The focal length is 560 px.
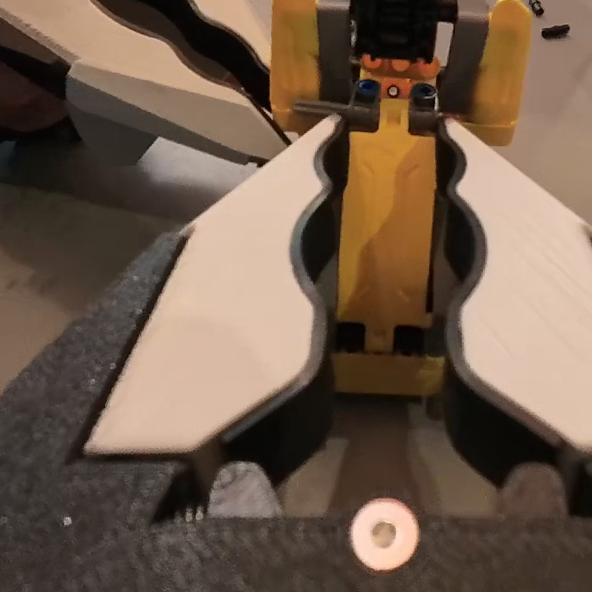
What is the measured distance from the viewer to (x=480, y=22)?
126 millimetres

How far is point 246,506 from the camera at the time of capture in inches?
2.57

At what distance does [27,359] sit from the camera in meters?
0.215

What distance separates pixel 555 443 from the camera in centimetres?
6.5

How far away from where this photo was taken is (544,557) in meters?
0.053

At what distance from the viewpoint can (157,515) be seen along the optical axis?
0.219 feet

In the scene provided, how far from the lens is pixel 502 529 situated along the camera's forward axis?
0.183 ft
